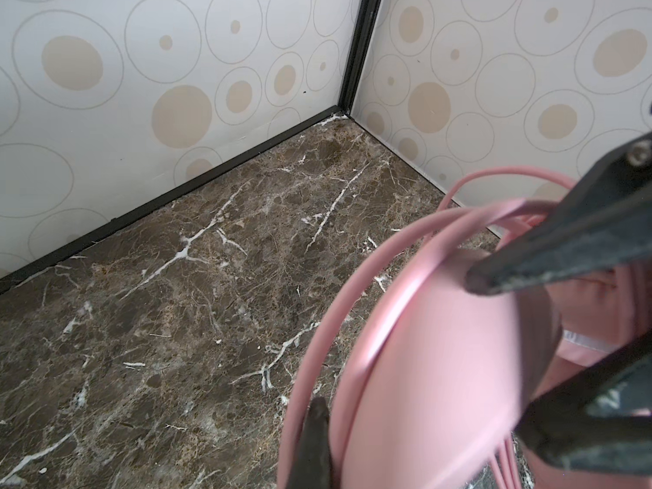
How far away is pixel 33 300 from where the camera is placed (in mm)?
409

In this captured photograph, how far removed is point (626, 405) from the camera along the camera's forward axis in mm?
72

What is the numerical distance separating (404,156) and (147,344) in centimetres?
67.5

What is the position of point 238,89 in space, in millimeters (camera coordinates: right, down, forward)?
(-158, -264, 542)

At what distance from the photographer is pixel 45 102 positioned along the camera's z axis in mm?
354

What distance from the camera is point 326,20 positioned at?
580 millimetres

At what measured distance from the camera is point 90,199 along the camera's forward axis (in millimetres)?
467

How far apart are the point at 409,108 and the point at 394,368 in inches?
28.84

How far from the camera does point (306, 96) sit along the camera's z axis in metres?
0.69

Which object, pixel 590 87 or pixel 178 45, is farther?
pixel 590 87

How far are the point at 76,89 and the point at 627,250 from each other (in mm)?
511

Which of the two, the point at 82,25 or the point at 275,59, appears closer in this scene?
the point at 82,25

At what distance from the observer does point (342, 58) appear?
0.69 meters

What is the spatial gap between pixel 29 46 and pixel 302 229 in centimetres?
38.8

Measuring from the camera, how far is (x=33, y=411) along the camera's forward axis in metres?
0.35

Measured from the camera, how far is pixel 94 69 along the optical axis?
1.210 ft

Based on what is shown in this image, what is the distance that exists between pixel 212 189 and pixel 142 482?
40.9 centimetres

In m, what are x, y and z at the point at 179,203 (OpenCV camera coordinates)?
(-0.257, -0.068, 0.526)

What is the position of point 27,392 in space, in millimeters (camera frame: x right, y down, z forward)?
(-354, 164, 359)

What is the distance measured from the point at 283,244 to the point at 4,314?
1.227ft

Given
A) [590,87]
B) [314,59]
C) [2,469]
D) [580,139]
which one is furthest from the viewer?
[314,59]

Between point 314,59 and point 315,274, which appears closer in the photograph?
point 315,274

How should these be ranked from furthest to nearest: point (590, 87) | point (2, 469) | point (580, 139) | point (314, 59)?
point (314, 59) → point (580, 139) → point (590, 87) → point (2, 469)
